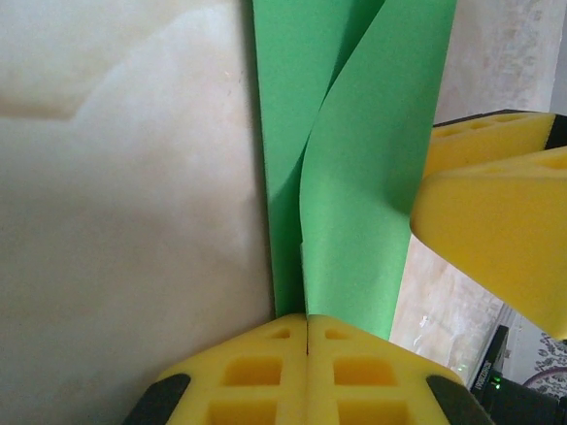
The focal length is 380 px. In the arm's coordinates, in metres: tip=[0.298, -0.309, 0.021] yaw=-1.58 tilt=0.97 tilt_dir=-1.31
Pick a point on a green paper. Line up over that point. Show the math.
Green paper: at (370, 136)
Where the gripper would land: (285, 325)
Offset right in the picture: about 0.018 m
Offset up in the picture: about 0.048 m
Picture right, in the arm's axes = (cos(yaw), sin(yaw)) = (cos(-1.58), sin(-1.58)) = (-0.009, -1.000)
Picture up, in the arm's axes = (-sin(yaw), cos(yaw)) = (1.000, -0.009)
Move = offset right * picture right + offset up * picture up = 0.018 * (-0.009, -1.000) + 0.048 * (1.000, -0.009) = (0.048, -0.018) m
Target = tip + move = (0.298, -0.309) + (0.048, -0.018) = (0.346, -0.327) m
Length of the move = sqrt(0.048^2 + (-0.018)^2) = 0.051 m
Lined up already (within 0.02 m)? 0.051 >= 0.02, so no
